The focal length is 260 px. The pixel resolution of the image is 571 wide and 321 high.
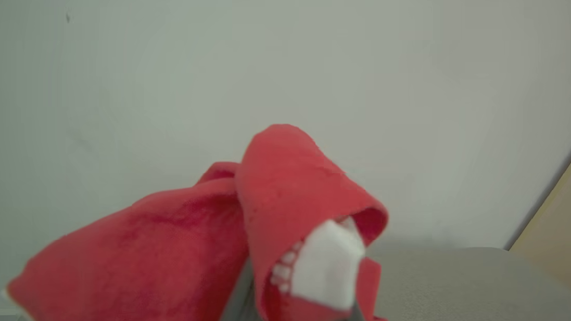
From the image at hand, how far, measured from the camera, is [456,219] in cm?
69.8

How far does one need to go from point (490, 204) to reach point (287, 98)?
692 mm

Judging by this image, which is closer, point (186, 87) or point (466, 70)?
point (186, 87)

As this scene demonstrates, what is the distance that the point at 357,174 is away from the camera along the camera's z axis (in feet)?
1.759

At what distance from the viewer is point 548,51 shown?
52.8 centimetres

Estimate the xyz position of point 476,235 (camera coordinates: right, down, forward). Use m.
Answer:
(0.607, 0.237, 0.755)

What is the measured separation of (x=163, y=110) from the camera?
39.9 centimetres

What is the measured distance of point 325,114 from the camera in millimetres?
469

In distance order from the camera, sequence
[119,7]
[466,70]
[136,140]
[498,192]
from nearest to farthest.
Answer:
1. [119,7]
2. [136,140]
3. [466,70]
4. [498,192]

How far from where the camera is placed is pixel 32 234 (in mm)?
408

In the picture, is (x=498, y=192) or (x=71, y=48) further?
(x=498, y=192)

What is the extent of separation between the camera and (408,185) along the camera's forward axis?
0.592 metres

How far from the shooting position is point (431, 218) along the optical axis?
0.664m

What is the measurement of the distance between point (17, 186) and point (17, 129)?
3.57 inches

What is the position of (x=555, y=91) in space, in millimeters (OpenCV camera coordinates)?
(637, -166, 558)

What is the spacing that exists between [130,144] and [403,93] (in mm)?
488

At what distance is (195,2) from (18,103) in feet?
0.897

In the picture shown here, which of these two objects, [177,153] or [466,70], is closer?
[177,153]

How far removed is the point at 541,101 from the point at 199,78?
0.758 meters

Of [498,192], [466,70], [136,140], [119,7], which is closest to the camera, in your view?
[119,7]

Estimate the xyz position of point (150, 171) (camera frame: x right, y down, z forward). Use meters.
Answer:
(-0.221, 0.018, 0.426)

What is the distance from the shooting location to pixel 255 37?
396 millimetres

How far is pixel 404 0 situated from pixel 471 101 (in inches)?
11.01
